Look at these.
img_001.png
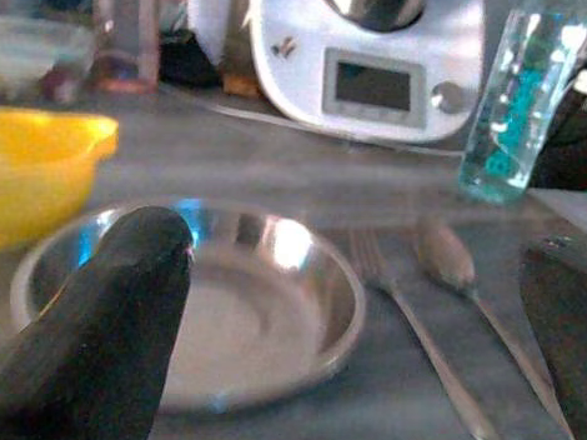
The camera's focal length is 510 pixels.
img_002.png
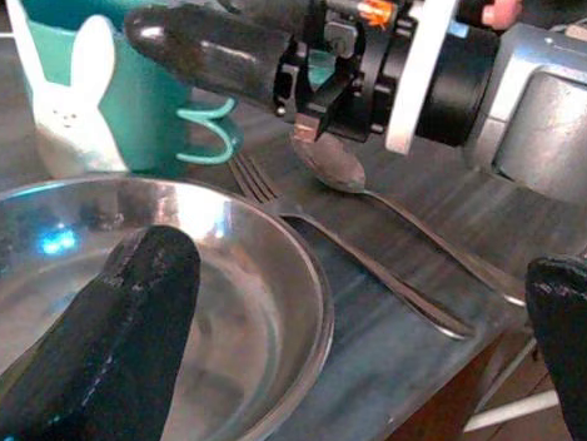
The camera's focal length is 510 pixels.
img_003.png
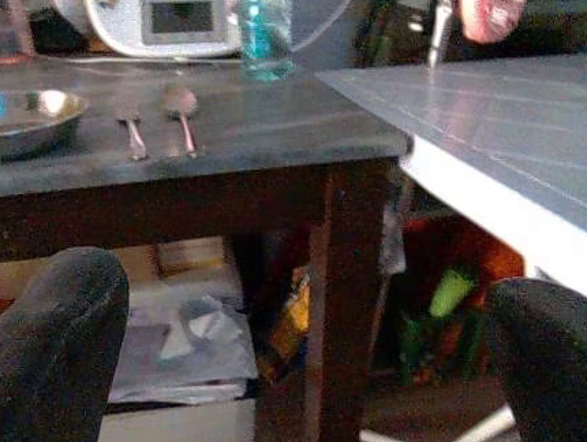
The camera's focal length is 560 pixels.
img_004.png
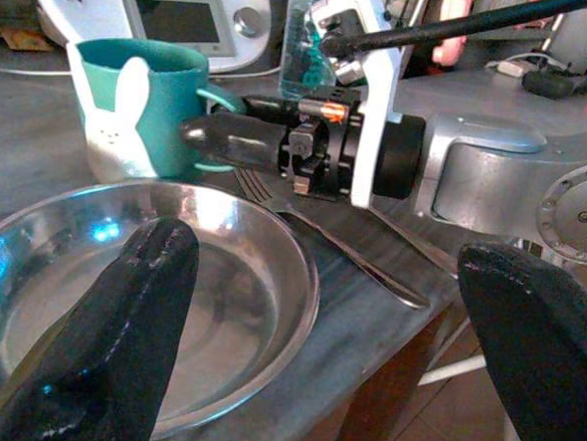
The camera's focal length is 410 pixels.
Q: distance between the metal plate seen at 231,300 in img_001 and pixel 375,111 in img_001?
Best guess: 367 millimeters.
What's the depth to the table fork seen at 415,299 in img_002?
I'd estimate 246 millimeters.
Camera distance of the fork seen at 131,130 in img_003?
Around 538 millimeters.
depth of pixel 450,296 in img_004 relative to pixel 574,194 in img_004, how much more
Looks like 69 millimeters.
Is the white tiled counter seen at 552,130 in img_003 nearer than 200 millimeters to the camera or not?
No
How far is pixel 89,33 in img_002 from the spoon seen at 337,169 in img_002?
It's about 166 millimeters.
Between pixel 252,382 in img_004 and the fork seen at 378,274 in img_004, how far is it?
It comes to 128 millimeters.
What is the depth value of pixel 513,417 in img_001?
Estimated at 237 millimeters.
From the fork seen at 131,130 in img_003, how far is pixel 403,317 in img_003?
Approximately 706 millimeters.
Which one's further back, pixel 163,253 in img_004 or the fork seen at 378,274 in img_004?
The fork seen at 378,274 in img_004 is further away.
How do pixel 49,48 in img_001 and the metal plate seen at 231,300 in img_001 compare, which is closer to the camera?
That would be the metal plate seen at 231,300 in img_001.
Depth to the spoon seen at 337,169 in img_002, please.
It's 329 millimeters away.
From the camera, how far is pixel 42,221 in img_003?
477 millimeters, roughly.
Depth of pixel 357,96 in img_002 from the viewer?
190 millimeters.
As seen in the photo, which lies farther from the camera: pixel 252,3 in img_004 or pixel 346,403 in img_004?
Pixel 252,3 in img_004 is deeper.
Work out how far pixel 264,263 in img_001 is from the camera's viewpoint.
Estimated at 303 millimeters.
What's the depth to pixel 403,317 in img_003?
About 1073 millimeters from the camera.
